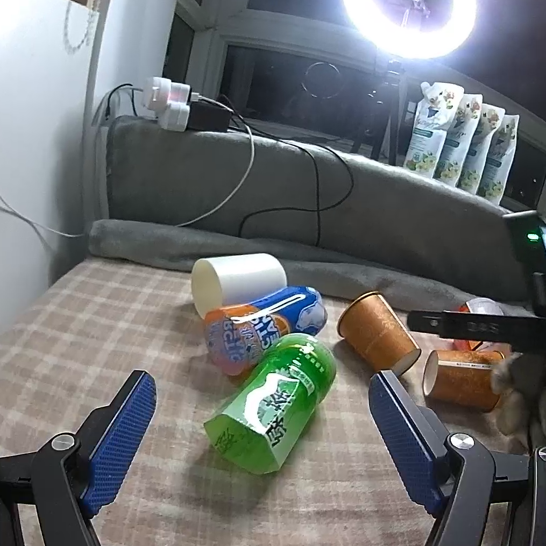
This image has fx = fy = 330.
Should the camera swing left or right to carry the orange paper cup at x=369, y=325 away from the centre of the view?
left
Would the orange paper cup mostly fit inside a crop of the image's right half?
yes
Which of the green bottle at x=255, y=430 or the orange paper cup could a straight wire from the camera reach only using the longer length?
the orange paper cup
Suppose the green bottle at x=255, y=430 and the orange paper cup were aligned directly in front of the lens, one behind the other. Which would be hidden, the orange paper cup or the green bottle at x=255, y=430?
the orange paper cup
